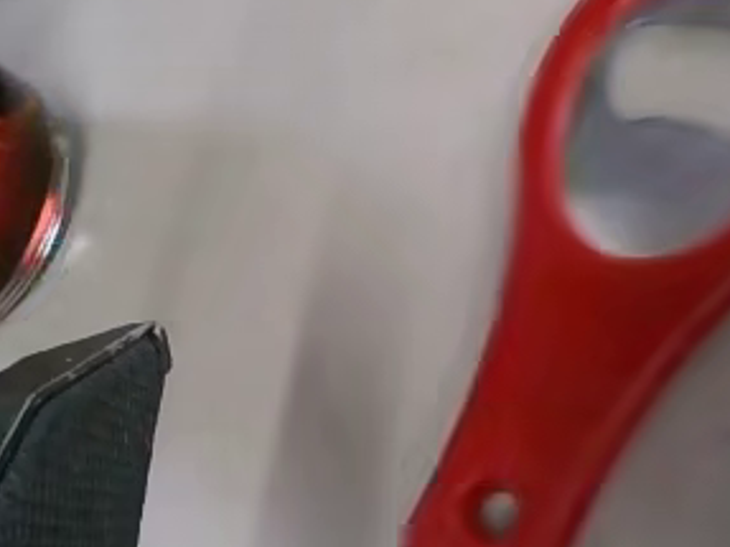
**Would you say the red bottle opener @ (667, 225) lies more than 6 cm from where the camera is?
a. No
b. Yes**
b

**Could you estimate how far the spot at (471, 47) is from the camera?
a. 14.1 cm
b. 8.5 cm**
a

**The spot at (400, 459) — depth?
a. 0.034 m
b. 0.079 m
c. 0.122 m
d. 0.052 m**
c

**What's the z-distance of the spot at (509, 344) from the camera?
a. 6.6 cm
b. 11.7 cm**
b

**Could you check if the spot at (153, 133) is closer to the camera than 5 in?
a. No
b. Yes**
a

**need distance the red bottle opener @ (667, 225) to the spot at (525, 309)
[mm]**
19 mm

